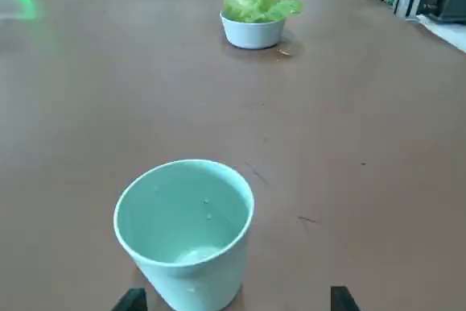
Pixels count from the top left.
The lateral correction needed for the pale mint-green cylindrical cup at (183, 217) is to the left.
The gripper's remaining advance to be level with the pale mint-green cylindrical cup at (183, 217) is 3 in.
